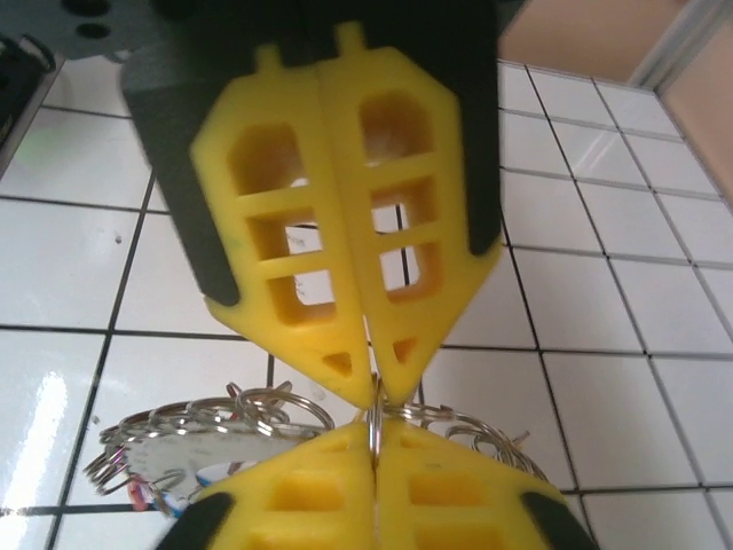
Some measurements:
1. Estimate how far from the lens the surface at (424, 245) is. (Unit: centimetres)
8.1 centimetres
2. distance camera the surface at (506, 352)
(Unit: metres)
0.338 metres
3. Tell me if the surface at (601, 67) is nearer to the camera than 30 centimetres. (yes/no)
no
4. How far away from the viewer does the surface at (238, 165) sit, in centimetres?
6.9 centimetres
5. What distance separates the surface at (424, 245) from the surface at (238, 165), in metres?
0.034 metres
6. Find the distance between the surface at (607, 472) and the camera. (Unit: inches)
11.9 inches
